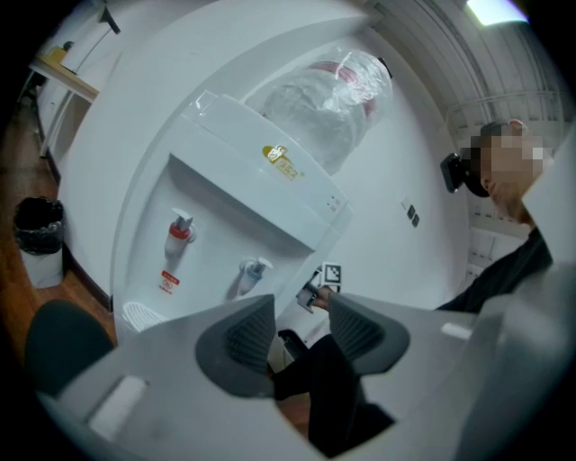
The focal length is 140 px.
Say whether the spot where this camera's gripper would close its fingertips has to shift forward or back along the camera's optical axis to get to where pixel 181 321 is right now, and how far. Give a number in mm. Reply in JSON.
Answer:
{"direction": "back", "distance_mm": 55}

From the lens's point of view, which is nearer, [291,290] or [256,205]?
[256,205]

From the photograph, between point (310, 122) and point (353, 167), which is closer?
point (310, 122)

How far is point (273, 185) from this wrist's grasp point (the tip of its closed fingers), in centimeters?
12.2

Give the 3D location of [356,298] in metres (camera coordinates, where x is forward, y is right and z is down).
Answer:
(0.094, 0.051, 0.054)

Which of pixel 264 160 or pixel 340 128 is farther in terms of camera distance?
pixel 340 128

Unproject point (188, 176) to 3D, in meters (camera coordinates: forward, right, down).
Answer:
(0.141, -0.131, -0.067)

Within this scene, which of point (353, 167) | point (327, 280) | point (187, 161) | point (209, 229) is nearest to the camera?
point (187, 161)

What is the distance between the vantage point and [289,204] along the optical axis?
0.171 meters

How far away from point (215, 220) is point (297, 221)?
0.115m

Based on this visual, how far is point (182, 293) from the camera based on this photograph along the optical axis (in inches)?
7.18

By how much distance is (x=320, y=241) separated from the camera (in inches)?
7.91

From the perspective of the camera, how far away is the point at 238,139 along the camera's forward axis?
13.4 cm

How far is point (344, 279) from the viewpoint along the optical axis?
74.9cm

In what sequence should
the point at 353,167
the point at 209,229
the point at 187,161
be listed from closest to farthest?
the point at 187,161 < the point at 209,229 < the point at 353,167

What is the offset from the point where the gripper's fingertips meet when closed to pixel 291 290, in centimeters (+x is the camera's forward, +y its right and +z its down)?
(11.1, -1.0, 5.0)

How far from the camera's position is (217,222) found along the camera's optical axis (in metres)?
0.178

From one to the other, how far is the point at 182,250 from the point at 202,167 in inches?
4.99

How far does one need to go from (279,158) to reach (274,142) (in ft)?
0.066

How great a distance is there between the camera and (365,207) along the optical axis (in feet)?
2.287

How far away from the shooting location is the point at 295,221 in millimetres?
179

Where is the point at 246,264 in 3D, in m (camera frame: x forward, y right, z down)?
(0.204, -0.072, 0.054)

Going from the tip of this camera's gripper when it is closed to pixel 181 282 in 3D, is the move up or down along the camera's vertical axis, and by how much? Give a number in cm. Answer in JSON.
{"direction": "down", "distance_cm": 3.3}

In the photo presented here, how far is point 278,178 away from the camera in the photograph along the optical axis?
0.522ft

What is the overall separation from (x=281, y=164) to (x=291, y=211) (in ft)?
0.196

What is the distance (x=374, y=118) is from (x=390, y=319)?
1.337 feet

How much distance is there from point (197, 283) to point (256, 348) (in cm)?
17.0
